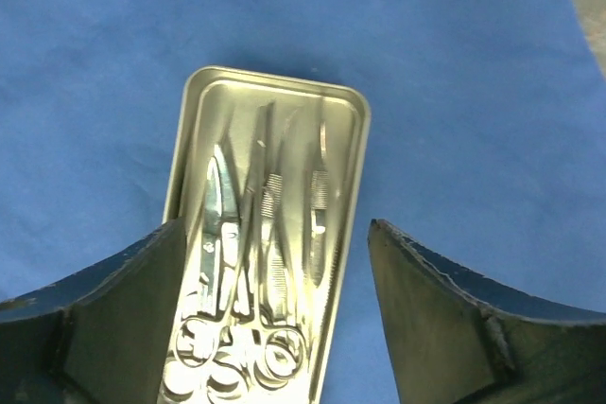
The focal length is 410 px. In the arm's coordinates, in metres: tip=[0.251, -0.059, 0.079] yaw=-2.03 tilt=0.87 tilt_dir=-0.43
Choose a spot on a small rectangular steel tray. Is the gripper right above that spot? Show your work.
Small rectangular steel tray: at (272, 131)
Spot straight below the gripper: (282, 211)
Gap right in the picture: about -0.005 m
Gap up in the picture: about 0.041 m
Picture right, in the arm's axes = (cos(yaw), sin(yaw)) = (cos(-2.03), sin(-2.03)) = (-0.443, -0.896)
Picture up, in the arm's axes = (-sin(yaw), cos(yaw)) = (0.896, -0.443)
Move = gap right * picture right + gap up * picture up = -0.005 * (-0.443, -0.896) + 0.041 * (0.896, -0.443) = (0.039, -0.014) m
Goal = tip + move = (0.251, -0.059) + (0.039, -0.014) = (0.290, -0.073) m
Length of the move = sqrt(0.039^2 + (-0.014)^2) = 0.041 m
Lined up (within 0.02 m)? 0.041 >= 0.02, so no
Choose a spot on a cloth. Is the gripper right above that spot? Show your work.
Cloth: at (44, 46)
Spot straight below the gripper: (282, 211)
Gap right in the picture: about -0.127 m
Gap up in the picture: about 0.087 m
Picture right, in the arm's axes = (cos(yaw), sin(yaw)) = (cos(-2.03), sin(-2.03)) = (-0.443, -0.896)
Picture up, in the arm's axes = (-sin(yaw), cos(yaw)) = (0.896, -0.443)
Move = gap right * picture right + gap up * picture up = -0.127 * (-0.443, -0.896) + 0.087 * (0.896, -0.443) = (0.134, 0.075) m
Goal = tip + move = (0.251, -0.059) + (0.134, 0.075) = (0.385, 0.016) m
Length of the move = sqrt(0.134^2 + 0.075^2) = 0.154 m
Lined up (within 0.02 m)? 0.154 >= 0.02, so no
